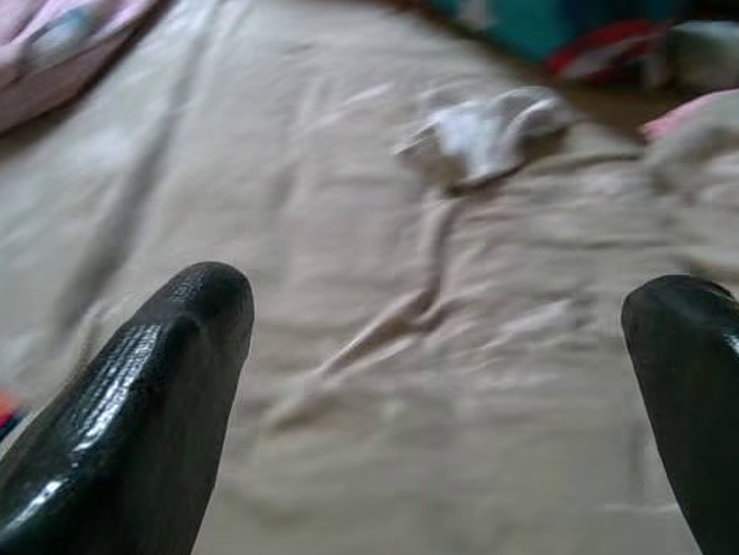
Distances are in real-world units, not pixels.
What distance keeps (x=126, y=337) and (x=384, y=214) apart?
0.426 metres

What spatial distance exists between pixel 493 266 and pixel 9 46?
48.9cm

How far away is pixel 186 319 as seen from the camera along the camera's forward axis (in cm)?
7.7

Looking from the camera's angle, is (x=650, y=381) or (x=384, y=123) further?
(x=384, y=123)

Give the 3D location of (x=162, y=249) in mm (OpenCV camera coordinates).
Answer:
(-164, -22, 458)

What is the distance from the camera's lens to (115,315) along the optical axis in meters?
0.415

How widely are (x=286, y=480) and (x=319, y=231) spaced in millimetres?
212

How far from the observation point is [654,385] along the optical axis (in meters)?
0.089

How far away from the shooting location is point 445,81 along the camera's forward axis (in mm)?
625

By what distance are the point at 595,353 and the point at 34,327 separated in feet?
1.288

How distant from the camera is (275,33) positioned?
2.291 feet

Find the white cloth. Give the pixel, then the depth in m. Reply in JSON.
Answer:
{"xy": [487, 135], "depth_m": 0.542}

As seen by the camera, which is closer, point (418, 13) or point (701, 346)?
point (701, 346)

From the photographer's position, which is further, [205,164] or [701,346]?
[205,164]

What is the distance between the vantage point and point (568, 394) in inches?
14.63

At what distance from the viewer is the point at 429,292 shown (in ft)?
1.426

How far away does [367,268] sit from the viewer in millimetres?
450

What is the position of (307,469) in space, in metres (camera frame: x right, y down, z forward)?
(-0.036, 0.113, 0.337)
